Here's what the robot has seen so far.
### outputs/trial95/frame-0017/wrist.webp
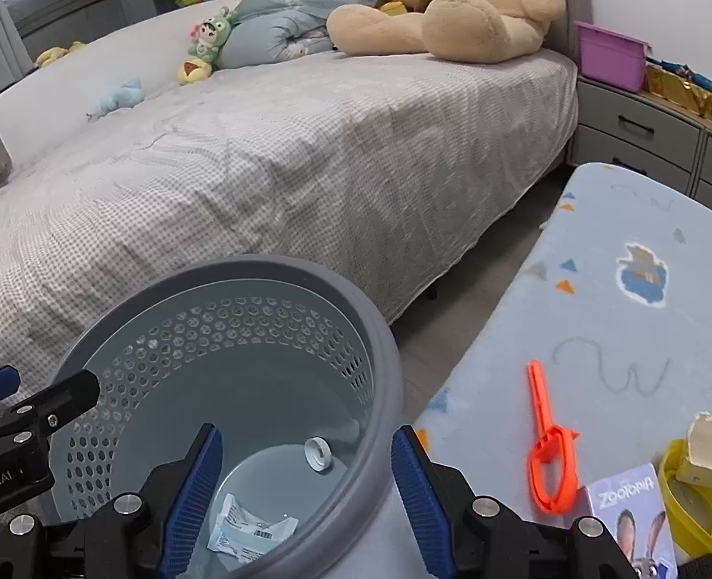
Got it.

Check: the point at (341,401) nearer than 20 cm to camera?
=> No
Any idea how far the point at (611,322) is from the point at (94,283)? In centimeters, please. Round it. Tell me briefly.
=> Approximately 46 cm.
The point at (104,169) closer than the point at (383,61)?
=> Yes
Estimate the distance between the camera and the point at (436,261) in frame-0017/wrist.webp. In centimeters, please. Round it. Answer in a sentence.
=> It's roughly 73 cm from the lens.
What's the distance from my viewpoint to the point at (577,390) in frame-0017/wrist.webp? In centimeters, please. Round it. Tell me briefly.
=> 20 cm, roughly.
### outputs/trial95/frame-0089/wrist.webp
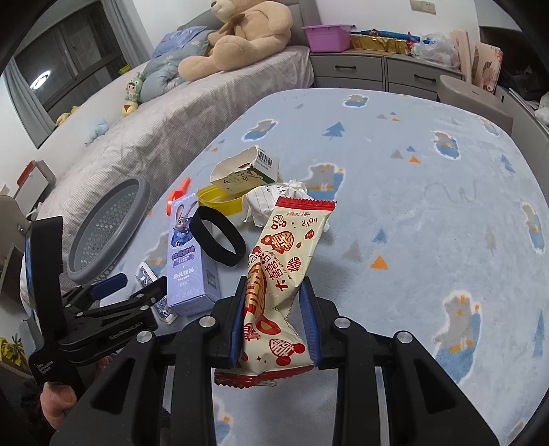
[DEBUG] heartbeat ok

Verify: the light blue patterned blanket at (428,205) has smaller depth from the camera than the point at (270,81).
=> Yes
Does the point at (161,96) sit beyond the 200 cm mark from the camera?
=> No
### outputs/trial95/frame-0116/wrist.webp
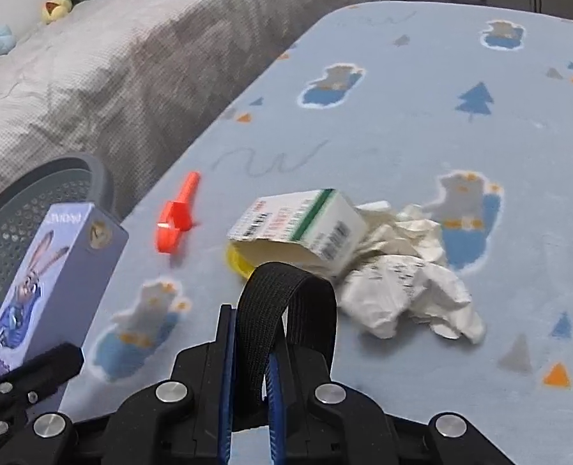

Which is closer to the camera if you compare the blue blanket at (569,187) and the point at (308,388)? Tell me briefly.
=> The point at (308,388), it seems.
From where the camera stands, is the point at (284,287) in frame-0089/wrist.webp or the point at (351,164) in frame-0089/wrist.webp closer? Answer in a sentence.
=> The point at (284,287) in frame-0089/wrist.webp is in front.
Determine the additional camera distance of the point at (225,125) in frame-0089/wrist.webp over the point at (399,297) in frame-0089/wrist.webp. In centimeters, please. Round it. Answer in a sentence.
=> The point at (225,125) in frame-0089/wrist.webp is 57 cm farther back.
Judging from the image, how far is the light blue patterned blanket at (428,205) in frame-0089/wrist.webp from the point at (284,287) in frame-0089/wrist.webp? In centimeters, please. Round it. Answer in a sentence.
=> It's about 20 cm.
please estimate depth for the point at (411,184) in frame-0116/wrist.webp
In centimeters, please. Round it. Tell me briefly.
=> 27 cm from the camera.
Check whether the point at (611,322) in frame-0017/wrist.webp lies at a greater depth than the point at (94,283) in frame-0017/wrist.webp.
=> No
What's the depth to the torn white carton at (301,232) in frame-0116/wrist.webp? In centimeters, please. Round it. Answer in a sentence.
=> The camera is 19 cm from the torn white carton at (301,232) in frame-0116/wrist.webp.
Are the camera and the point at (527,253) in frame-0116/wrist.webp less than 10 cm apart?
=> No
